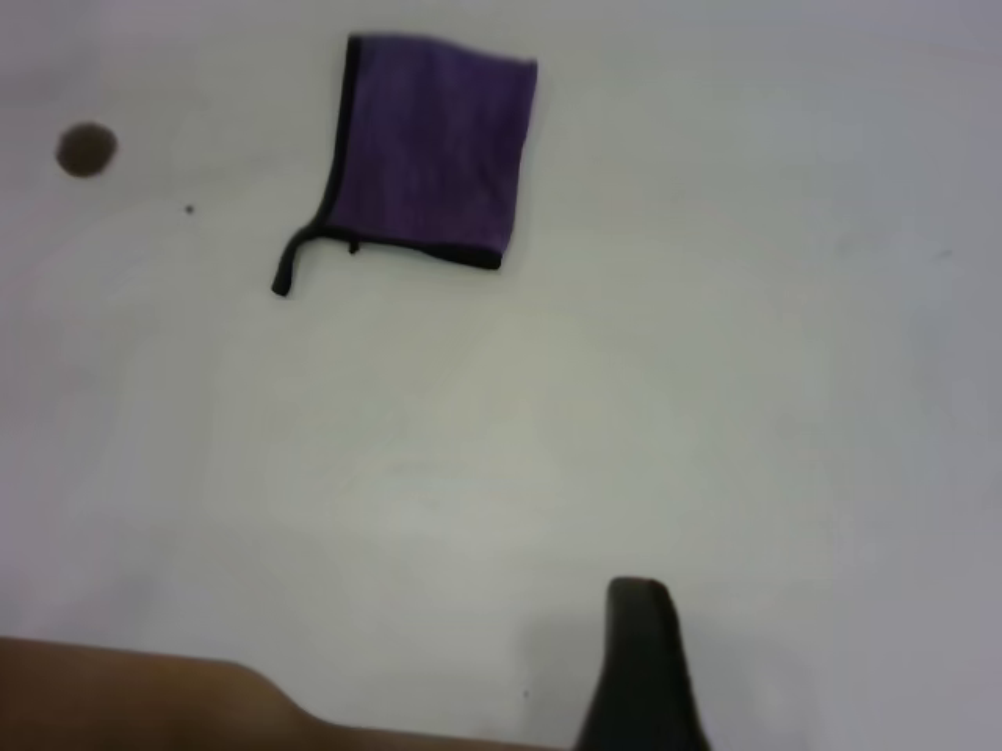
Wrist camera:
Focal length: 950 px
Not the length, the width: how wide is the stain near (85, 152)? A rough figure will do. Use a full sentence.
Side to side, the width of the stain near (85, 152) is about 32mm.

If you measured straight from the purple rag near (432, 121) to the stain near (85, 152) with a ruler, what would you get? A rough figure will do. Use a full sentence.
The real-world distance between the purple rag near (432, 121) and the stain near (85, 152) is approximately 202mm.

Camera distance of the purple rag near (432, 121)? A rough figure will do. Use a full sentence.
In camera coordinates, the purple rag near (432, 121) has a depth of 546mm.

